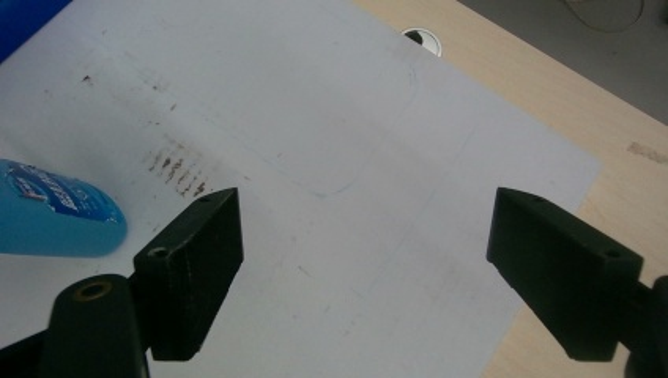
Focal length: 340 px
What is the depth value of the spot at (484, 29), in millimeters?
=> 402
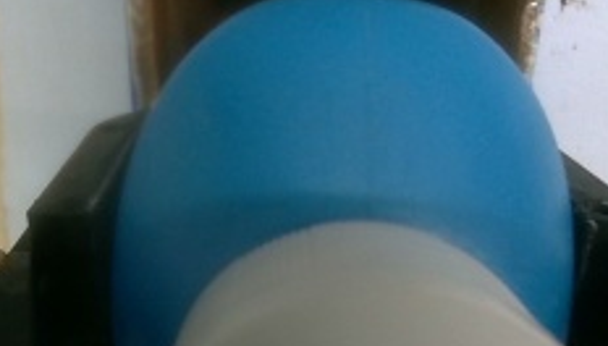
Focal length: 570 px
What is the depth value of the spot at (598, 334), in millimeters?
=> 82
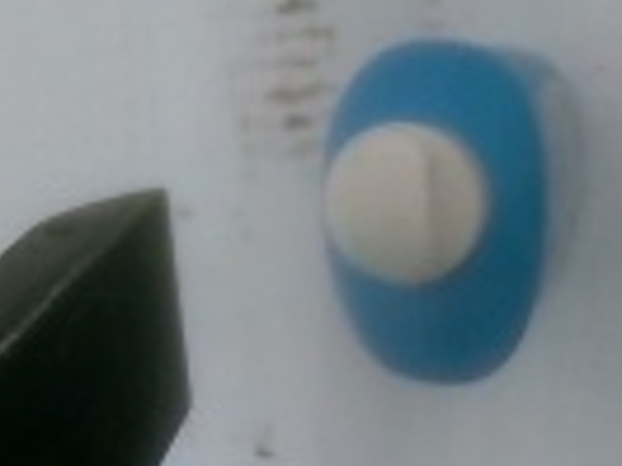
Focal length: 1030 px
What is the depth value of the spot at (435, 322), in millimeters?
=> 225
